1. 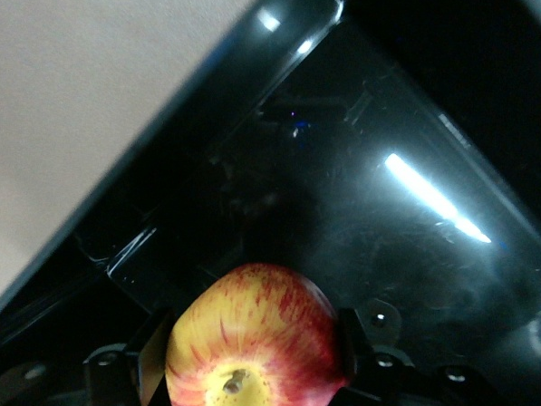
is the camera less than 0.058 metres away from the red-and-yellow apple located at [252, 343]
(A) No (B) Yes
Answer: (A)
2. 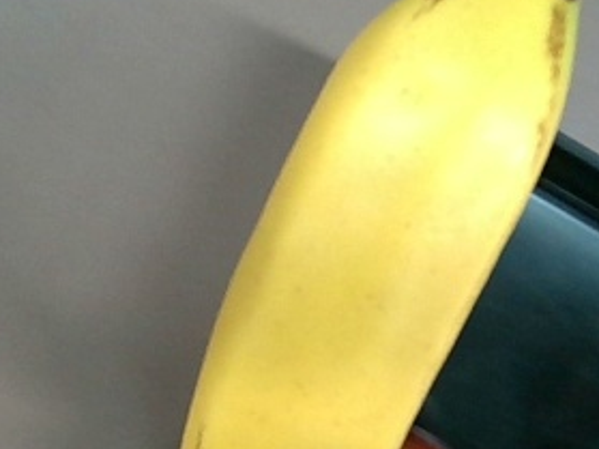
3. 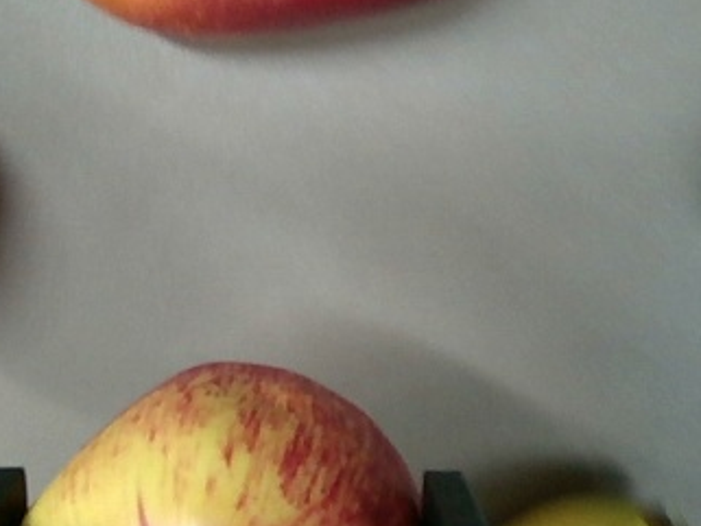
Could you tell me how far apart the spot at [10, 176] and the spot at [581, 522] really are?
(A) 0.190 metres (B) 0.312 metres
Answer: (A)
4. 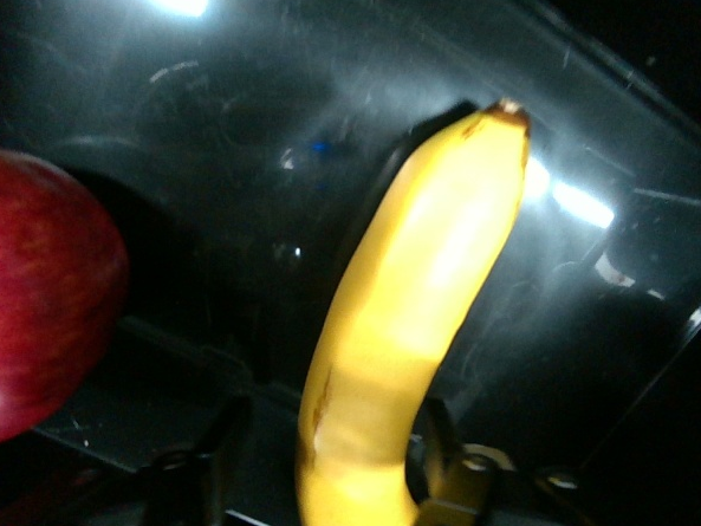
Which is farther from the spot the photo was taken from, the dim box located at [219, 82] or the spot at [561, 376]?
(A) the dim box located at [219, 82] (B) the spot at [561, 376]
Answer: (B)
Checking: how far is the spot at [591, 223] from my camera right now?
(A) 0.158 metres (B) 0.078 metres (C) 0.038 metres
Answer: (A)
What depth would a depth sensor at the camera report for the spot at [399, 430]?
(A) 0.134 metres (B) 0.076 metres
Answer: (A)
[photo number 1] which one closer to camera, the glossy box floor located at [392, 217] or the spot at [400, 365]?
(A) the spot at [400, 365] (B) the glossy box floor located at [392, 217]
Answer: (A)
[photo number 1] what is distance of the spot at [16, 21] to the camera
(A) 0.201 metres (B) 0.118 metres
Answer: (A)
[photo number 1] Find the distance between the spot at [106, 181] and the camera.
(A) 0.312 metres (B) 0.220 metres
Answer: (B)
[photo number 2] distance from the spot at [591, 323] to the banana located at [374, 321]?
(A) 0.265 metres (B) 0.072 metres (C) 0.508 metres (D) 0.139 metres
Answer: (A)
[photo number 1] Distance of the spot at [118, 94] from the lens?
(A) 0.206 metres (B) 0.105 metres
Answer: (A)
